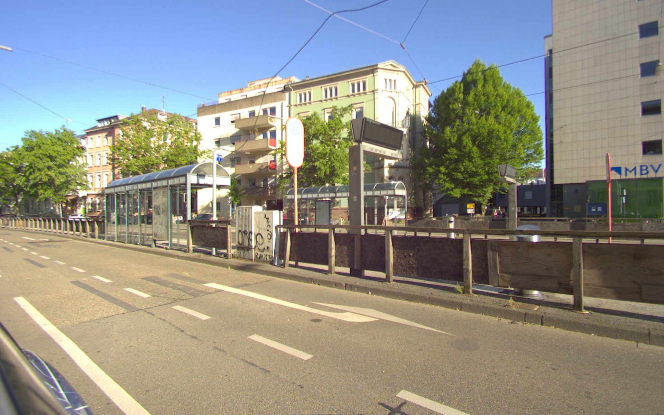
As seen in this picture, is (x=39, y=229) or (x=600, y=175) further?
(x=600, y=175)

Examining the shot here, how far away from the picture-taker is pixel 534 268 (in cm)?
485

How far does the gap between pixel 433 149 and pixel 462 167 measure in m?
7.74

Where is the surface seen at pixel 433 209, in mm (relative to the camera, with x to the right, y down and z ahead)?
(15798, 421, 51000)

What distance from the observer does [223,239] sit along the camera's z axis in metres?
9.88

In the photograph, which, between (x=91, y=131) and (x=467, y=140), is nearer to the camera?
(x=467, y=140)

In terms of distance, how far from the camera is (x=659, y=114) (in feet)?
94.4

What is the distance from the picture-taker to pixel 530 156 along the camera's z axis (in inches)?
1314

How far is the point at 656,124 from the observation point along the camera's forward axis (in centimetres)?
2894

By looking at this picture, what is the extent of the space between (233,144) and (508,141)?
31.8m

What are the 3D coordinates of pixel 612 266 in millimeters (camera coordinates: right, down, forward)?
(3547, 726, 4287)

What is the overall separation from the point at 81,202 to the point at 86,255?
60.6 meters

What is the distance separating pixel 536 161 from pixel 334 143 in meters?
19.4

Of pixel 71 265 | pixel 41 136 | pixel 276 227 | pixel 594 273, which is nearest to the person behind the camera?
pixel 594 273

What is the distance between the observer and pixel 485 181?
30.2 m

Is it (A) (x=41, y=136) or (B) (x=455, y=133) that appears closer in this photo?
(B) (x=455, y=133)

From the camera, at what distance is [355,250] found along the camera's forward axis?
694 centimetres

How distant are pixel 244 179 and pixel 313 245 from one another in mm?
37509

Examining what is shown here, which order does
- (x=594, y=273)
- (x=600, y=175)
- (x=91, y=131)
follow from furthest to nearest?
(x=91, y=131) → (x=600, y=175) → (x=594, y=273)

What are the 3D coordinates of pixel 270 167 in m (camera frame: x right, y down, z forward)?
(-6.64, -4.39, 40.52)

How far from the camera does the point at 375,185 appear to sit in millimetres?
35435

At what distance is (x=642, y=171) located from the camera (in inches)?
1040

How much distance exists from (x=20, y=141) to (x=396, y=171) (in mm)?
58154
